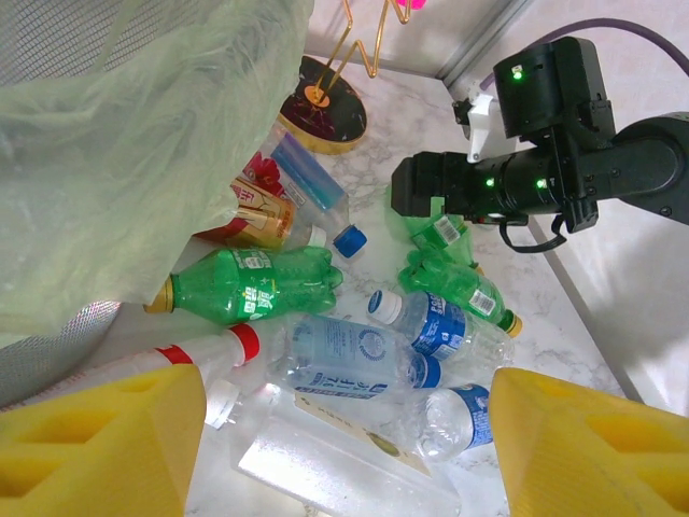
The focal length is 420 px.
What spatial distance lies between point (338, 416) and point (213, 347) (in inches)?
4.22

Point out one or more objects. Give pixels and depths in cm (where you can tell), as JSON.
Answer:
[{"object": "green bottle", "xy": [253, 283], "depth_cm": 32.3}, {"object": "clear bottle", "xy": [355, 463]}]

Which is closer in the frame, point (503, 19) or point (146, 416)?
point (146, 416)

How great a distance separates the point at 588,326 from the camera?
2.265 feet

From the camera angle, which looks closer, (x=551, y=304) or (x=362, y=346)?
(x=362, y=346)

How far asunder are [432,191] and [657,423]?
1.201 feet

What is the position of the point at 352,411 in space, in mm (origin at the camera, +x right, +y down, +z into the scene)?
(9, 139, 378)

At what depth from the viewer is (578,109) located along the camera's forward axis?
0.291 m

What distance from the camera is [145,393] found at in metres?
0.076

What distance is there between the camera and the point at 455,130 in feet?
2.396

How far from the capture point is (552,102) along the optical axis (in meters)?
0.298

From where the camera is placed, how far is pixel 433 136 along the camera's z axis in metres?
0.682

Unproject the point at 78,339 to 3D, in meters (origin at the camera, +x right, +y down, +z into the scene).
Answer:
(-0.162, 0.051, 0.255)

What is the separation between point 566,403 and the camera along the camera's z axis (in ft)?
0.239

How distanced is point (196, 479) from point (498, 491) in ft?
0.979

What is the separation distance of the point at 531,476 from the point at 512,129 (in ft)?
0.993

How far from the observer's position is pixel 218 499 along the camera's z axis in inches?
11.60

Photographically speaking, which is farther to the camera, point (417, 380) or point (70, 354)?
point (417, 380)
